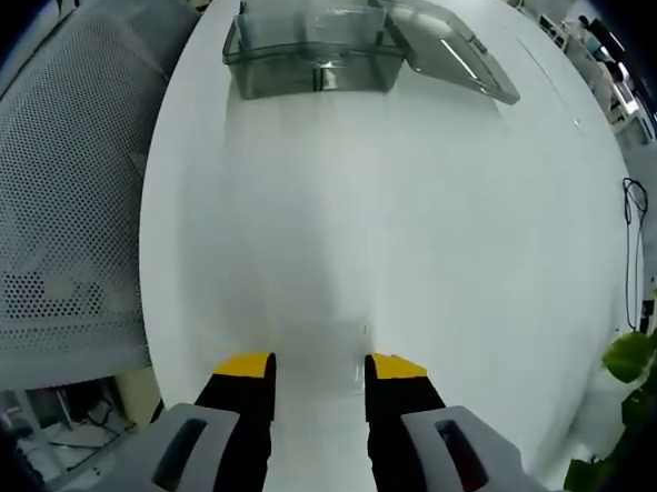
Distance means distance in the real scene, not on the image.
Euclidean the spot at pixel 517,312–the spot at pixel 271,103 ... 234 mm
measured depth of the spot at pixel 217,312 ... 120 mm
the spot at pixel 348,180 depth (from camera) ... 134 mm
depth reading for the spot at pixel 306,183 ... 132 mm
estimated depth of the spot at pixel 517,312 ... 128 mm
